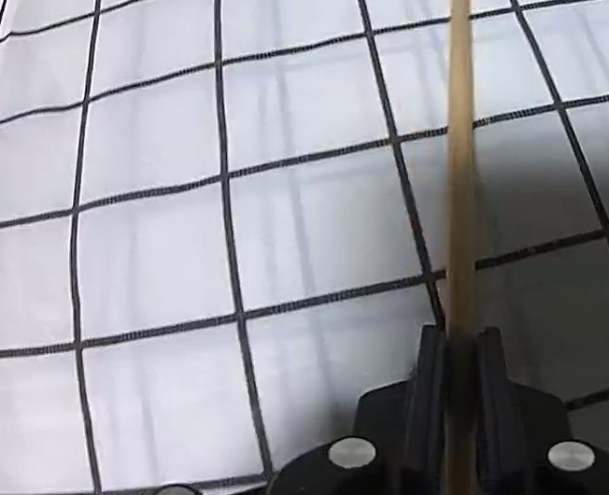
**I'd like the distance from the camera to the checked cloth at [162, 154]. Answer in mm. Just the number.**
163

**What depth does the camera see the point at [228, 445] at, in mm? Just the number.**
132

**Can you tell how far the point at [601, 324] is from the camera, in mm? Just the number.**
123

